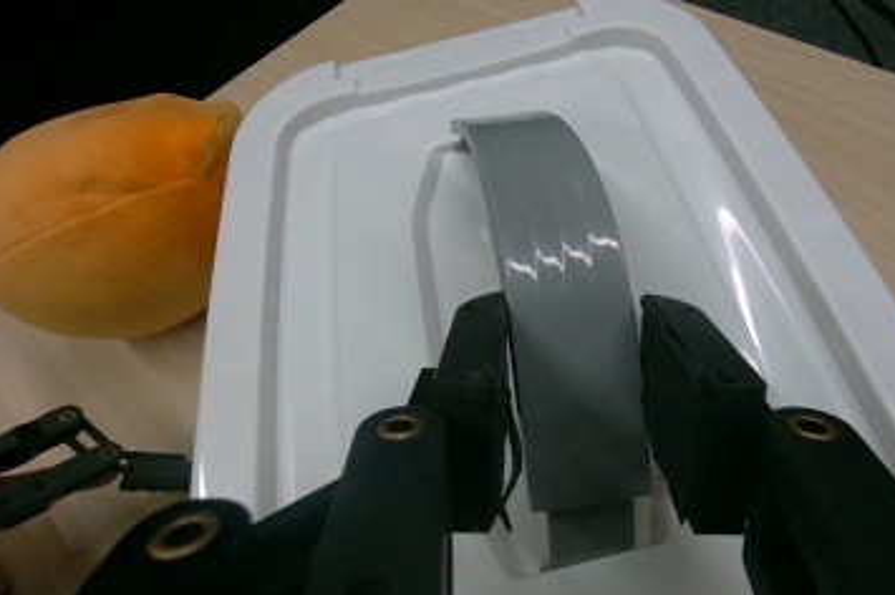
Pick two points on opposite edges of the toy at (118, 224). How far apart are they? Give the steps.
Physical size ≈ 10.9 cm
Edge pixels: (118, 102), (118, 336)
Apparent size = 336 − 102 = 234 px
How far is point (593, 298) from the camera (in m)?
0.108
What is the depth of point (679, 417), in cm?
8.3
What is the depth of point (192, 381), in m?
0.295
